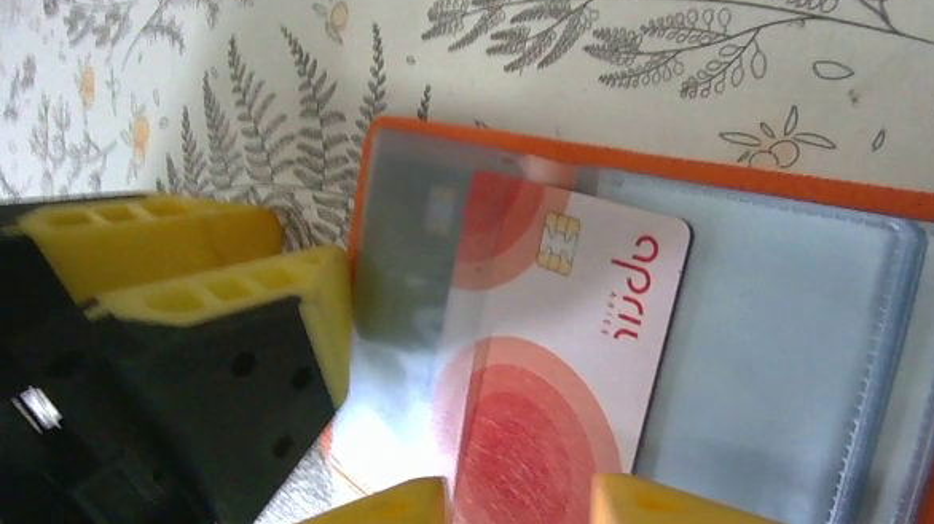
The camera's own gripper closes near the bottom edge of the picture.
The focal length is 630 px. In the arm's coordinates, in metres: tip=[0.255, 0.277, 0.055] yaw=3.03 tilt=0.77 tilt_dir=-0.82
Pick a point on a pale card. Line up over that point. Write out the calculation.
Pale card: at (550, 414)
Going straight down, the gripper lands at: (625, 454)
Offset right in the picture ≈ -0.017 m
Offset up in the picture ≈ 0.005 m
Picture right, in the arm's axes = (cos(yaw), sin(yaw)) = (cos(3.03), sin(3.03)) = (-0.994, 0.111)
Picture up, in the arm's axes = (-sin(yaw), cos(yaw)) = (-0.111, -0.994)
Move = offset right × picture right + offset up × picture up = -0.017 × (-0.994, 0.111) + 0.005 × (-0.111, -0.994) = (0.016, -0.007) m
Goal = tip + move = (0.255, 0.277) + (0.016, -0.007) = (0.271, 0.270) m
Distance to move = √(0.016² + (-0.007)²) = 0.017 m
Lined up to begin with (within 0.02 m)? 0.017 < 0.02, so yes
